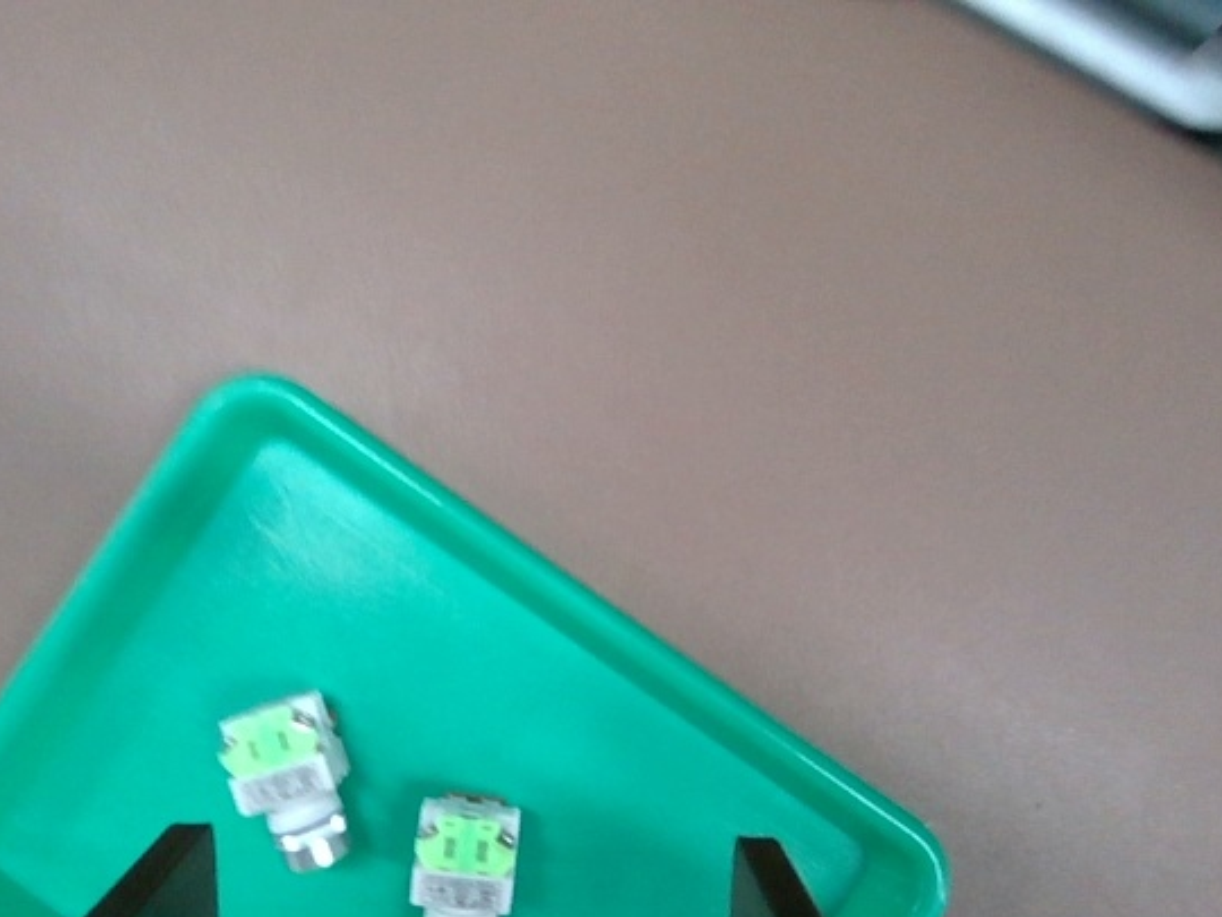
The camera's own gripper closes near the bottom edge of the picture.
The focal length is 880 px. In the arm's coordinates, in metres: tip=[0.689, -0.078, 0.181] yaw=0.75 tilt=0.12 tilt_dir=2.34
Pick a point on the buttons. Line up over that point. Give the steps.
Buttons: pixel (286, 770)
Spot straight below the gripper: (507, 723)
Error right in the picture ≈ -0.081 m
Error up in the picture ≈ -0.012 m
Picture right, in the arm's axes = (cos(yaw), sin(yaw)) = (cos(0.75), sin(0.75)) = (0.732, 0.682)
Picture up, in the arm's axes = (-sin(yaw), cos(yaw)) = (-0.682, 0.732)
Move = error right * picture right + error up * picture up = -0.081 * (0.732, 0.682) + (-0.012) * (-0.682, 0.732) = (-0.051, -0.064) m
Target = tip + move = (0.689, -0.078) + (-0.051, -0.064) = (0.638, -0.142) m
Length of the move = sqrt((-0.051)^2 + (-0.064)^2) = 0.082 m
Lined up before the move (within 0.02 m)? 0.082 >= 0.02, so no
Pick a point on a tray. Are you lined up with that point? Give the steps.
Tray: pixel (476, 635)
Spot straight below the gripper: (507, 723)
Error right in the picture ≈ -0.011 m
Error up in the picture ≈ 0.035 m
Picture right, in the arm's axes = (cos(yaw), sin(yaw)) = (cos(0.75), sin(0.75)) = (0.732, 0.682)
Picture up, in the arm's axes = (-sin(yaw), cos(yaw)) = (-0.682, 0.732)
Move = error right * picture right + error up * picture up = -0.011 * (0.732, 0.682) + 0.035 * (-0.682, 0.732) = (-0.032, 0.018) m
Target = tip + move = (0.689, -0.078) + (-0.032, 0.018) = (0.657, -0.060) m
Length of the move = sqrt((-0.032)^2 + 0.018^2) = 0.037 m
Lined up (within 0.02 m)? 0.037 >= 0.02, so no
